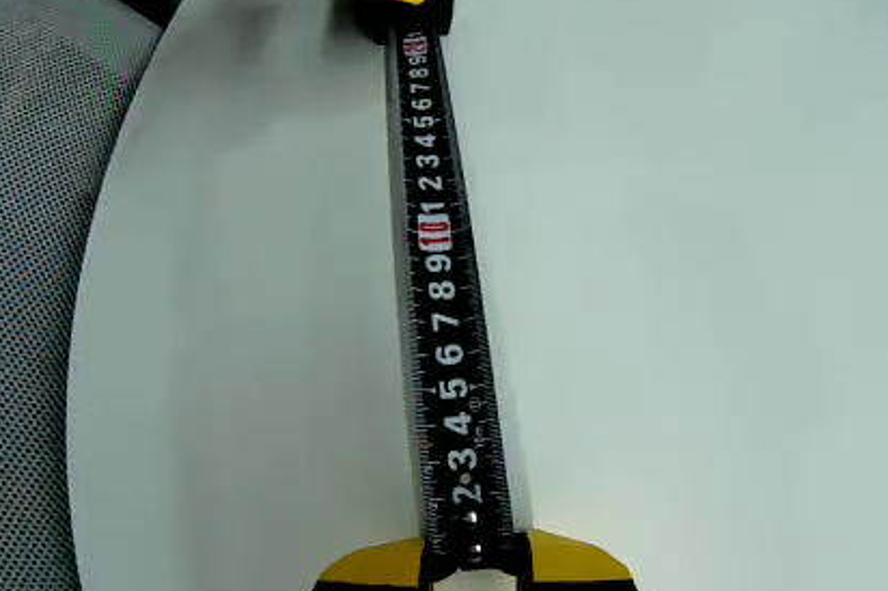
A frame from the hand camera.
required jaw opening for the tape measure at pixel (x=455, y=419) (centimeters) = 2
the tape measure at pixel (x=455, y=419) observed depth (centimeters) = 12
